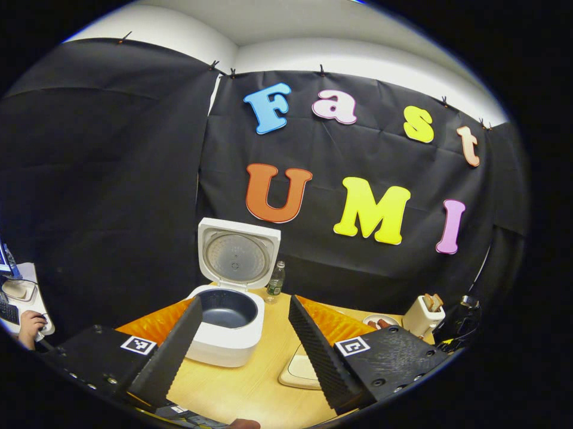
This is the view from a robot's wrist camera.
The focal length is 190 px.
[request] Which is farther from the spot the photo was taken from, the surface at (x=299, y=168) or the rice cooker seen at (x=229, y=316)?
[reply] The surface at (x=299, y=168)
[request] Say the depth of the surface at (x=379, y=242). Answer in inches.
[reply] 31.4 inches
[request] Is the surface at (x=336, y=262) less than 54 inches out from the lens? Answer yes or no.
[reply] Yes
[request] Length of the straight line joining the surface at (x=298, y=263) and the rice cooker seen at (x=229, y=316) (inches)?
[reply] 16.8 inches
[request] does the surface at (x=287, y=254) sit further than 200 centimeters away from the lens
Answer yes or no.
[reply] No
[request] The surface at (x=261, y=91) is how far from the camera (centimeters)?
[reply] 81.8 centimeters
